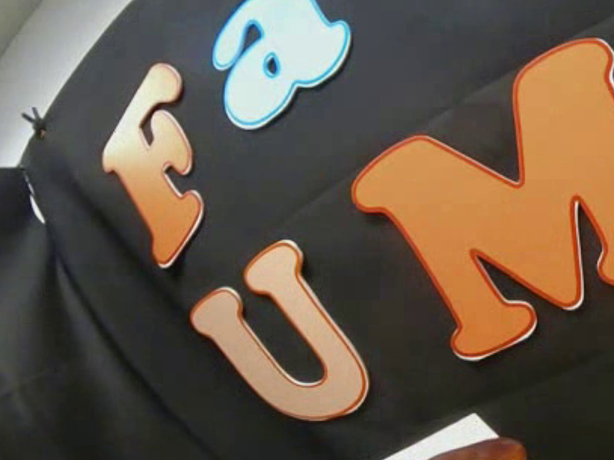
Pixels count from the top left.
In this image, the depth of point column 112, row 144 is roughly 88.2 cm.
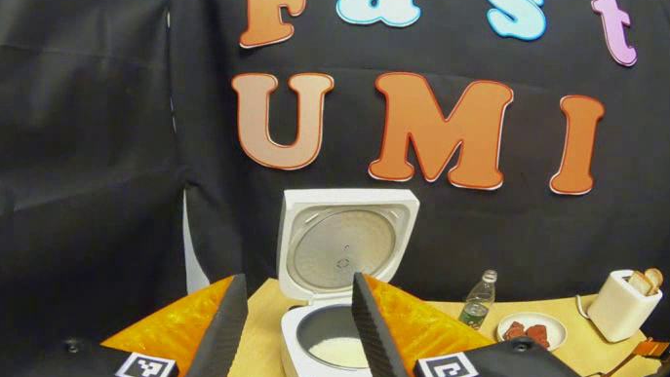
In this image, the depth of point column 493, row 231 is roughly 77.0 cm.
